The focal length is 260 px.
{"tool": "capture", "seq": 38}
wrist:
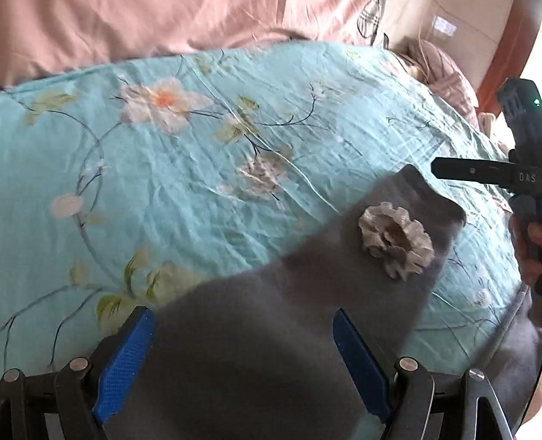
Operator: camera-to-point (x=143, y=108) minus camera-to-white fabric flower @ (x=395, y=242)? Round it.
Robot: 0.05 meters
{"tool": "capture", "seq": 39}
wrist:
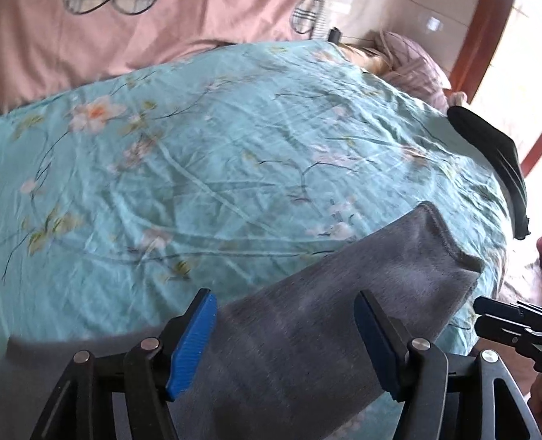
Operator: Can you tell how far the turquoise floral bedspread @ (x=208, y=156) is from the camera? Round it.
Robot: 0.30 meters
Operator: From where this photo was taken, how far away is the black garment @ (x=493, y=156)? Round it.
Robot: 0.36 meters
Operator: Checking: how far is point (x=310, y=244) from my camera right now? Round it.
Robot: 0.23 meters
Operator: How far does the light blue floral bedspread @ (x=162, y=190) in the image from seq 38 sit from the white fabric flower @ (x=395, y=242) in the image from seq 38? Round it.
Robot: 0.21 meters
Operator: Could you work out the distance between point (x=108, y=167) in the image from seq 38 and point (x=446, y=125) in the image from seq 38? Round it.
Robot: 0.57 meters
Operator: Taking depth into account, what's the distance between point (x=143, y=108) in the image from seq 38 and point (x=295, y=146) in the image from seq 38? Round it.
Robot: 0.18 meters
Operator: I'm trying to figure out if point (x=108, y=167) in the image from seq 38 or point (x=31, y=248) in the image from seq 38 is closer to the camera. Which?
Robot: point (x=31, y=248) in the image from seq 38
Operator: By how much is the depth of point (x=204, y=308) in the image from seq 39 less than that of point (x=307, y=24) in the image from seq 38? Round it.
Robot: 0.34 meters
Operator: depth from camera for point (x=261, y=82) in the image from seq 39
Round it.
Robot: 0.43 meters
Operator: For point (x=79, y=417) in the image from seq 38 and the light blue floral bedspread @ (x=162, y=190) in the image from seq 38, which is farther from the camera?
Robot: the light blue floral bedspread @ (x=162, y=190) in the image from seq 38
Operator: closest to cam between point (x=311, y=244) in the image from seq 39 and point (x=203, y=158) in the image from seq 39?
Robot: point (x=311, y=244) in the image from seq 39
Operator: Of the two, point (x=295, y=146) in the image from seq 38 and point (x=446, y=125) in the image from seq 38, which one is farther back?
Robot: point (x=446, y=125) in the image from seq 38
